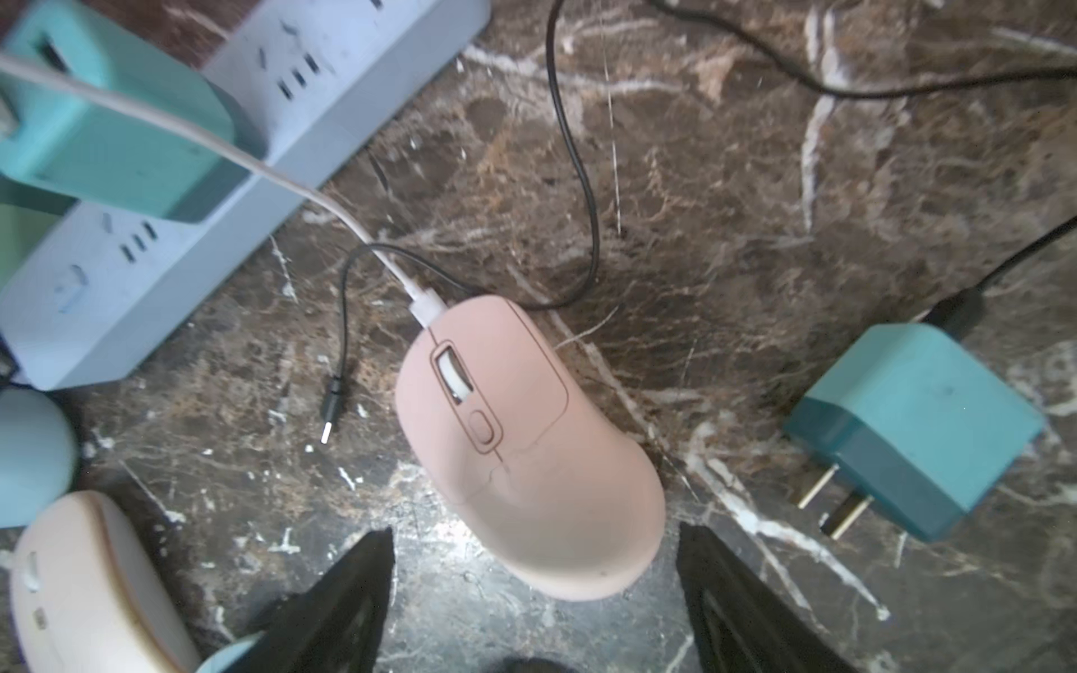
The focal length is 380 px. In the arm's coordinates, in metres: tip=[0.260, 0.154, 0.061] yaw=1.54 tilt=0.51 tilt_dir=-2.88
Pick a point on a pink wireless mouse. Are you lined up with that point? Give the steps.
Pink wireless mouse: pixel (524, 448)
Where the gripper would land: (546, 522)
Gap right in the image ≈ -0.007 m
Gap up in the image ≈ 0.020 m
Image right, in the arm's axes = (cos(yaw), sin(yaw)) = (cos(1.54), sin(1.54)) = (0.031, 1.000)
Image up, in the arm's axes = (-sin(yaw), cos(yaw)) = (-1.000, 0.031)
Move = gap right · image right + gap up · image up = -0.007 · (0.031, 1.000) + 0.020 · (-1.000, 0.031) = (-0.020, -0.006) m
Goal = tip + move = (0.260, 0.154) + (-0.020, -0.006) = (0.240, 0.148) m
Distance to move = √((-0.020)² + (-0.006)²) = 0.021 m
Lined up (within 0.02 m)? 0.021 ≥ 0.02, so no
